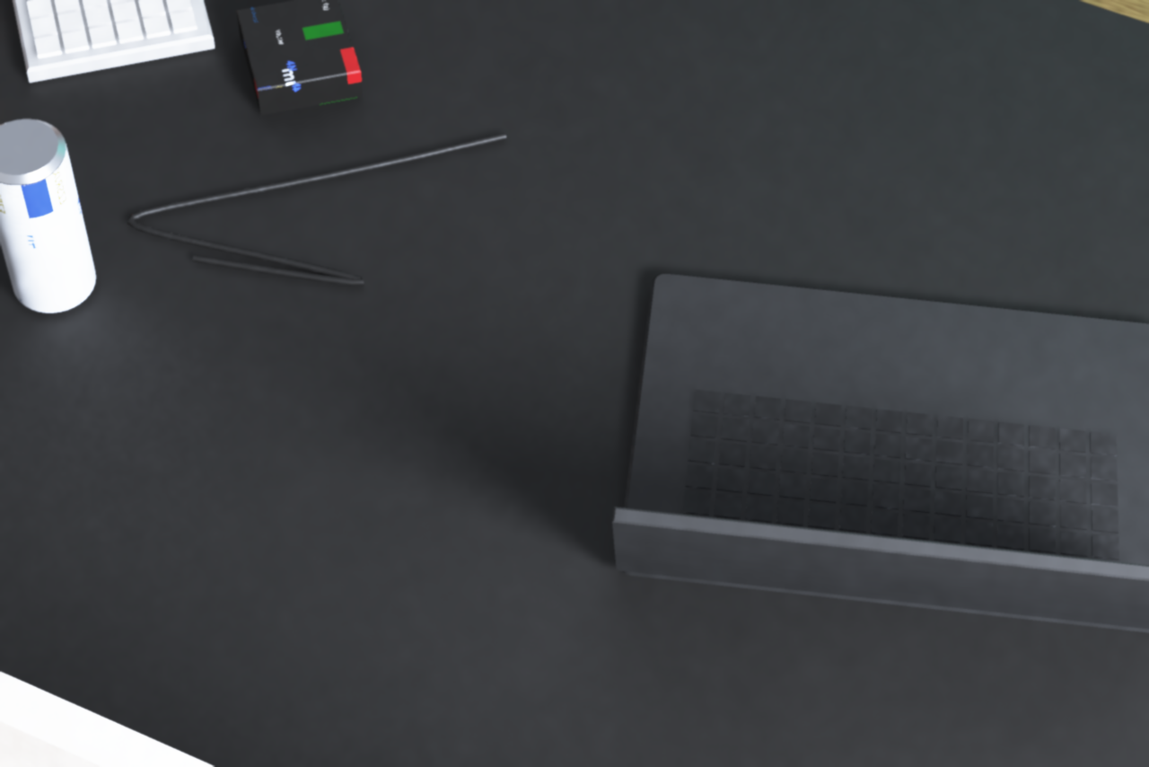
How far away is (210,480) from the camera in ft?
4.731

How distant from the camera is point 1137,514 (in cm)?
142.8

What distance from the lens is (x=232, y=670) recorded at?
4.477 ft

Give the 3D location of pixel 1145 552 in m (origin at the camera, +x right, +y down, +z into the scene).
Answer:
(0.344, 0.102, 1.412)

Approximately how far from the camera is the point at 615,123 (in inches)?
63.88

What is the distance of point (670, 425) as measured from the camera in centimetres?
145.9

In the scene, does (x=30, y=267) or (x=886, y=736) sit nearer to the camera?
(x=886, y=736)

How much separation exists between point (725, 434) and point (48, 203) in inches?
17.24

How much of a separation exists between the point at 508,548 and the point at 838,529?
20.0 centimetres

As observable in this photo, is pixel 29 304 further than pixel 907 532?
Yes

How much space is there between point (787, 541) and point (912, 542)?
63mm

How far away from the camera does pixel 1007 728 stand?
135.3cm

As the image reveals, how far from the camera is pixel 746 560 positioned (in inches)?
50.80

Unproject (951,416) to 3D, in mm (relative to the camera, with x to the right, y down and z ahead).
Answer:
(235, 20, 1468)

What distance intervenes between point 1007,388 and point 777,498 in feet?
0.564

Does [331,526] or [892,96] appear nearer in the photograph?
[331,526]

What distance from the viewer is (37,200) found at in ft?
4.668
